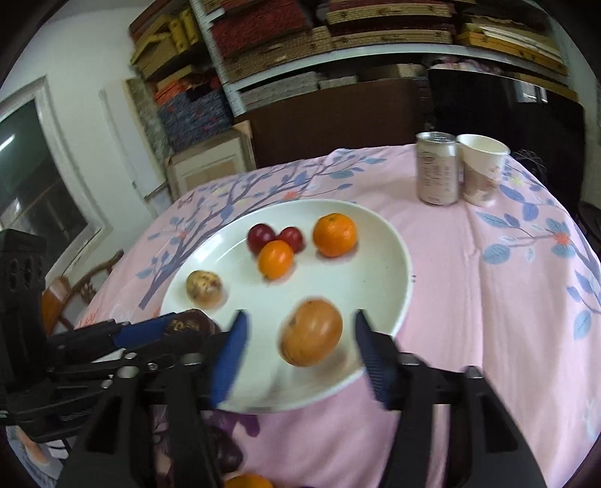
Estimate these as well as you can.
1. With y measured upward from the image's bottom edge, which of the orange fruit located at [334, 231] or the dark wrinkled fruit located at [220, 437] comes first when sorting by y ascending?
the dark wrinkled fruit
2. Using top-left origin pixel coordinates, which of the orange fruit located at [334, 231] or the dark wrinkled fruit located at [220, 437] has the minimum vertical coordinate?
the orange fruit
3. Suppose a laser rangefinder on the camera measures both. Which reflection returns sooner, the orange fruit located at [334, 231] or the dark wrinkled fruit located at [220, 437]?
the dark wrinkled fruit
